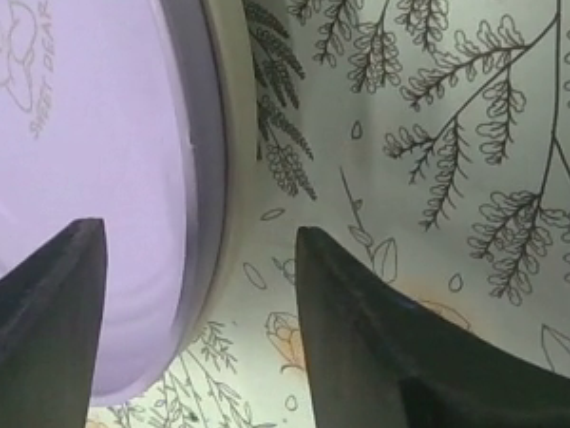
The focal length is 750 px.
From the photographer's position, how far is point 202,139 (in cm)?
12.6

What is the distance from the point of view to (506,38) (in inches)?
5.12

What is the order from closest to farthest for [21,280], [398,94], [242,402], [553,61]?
[21,280], [553,61], [398,94], [242,402]

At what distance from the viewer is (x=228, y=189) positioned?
0.455 ft

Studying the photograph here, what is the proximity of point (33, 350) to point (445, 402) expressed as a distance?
51 mm

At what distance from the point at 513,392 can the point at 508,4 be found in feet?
0.255

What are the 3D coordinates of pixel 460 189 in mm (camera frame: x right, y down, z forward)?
(34, -5, 149)

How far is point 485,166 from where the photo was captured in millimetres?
144

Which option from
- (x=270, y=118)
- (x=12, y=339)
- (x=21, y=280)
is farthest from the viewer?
(x=270, y=118)

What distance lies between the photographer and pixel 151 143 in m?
0.181

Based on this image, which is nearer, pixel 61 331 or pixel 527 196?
pixel 61 331

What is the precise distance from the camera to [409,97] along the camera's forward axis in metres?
0.146

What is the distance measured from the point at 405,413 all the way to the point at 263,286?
0.408 feet

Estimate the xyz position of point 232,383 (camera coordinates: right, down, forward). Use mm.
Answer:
(-16, 49, 224)

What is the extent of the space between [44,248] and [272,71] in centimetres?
6.6

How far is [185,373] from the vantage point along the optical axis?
0.237 meters

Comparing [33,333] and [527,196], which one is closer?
[33,333]

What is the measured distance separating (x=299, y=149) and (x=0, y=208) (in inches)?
4.81

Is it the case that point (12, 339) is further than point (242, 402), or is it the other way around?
point (242, 402)

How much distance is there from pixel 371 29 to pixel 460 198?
3.7 centimetres

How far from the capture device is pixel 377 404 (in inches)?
3.35

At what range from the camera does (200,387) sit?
9.28 inches

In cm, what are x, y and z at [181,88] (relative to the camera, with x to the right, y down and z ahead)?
(-1.7, -2.0, 11.9)
